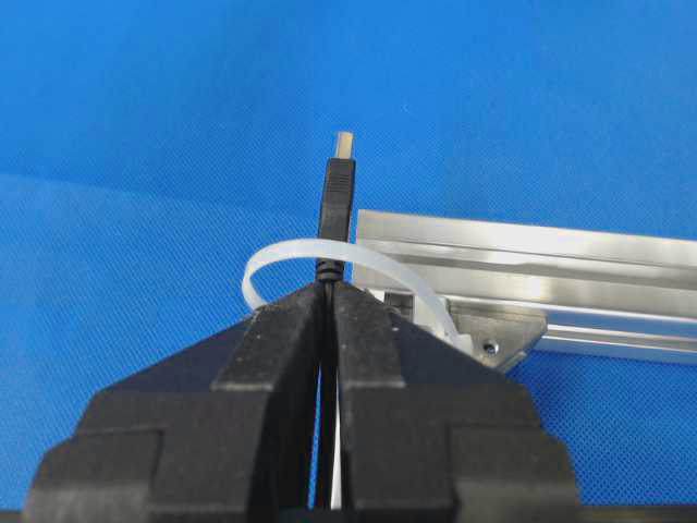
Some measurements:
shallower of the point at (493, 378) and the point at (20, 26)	the point at (493, 378)
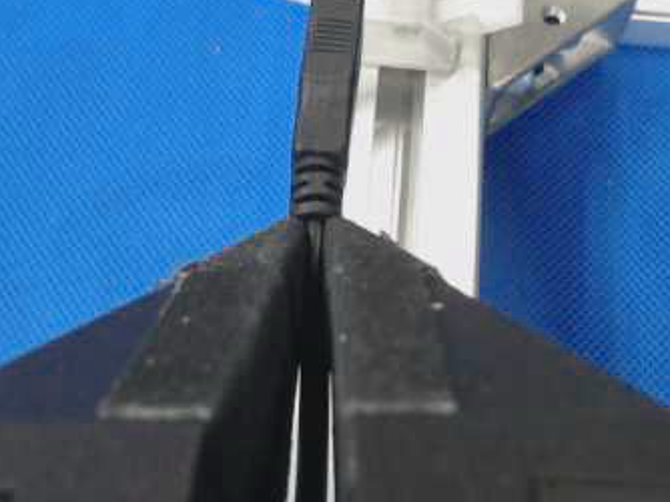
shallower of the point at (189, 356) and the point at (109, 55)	the point at (189, 356)
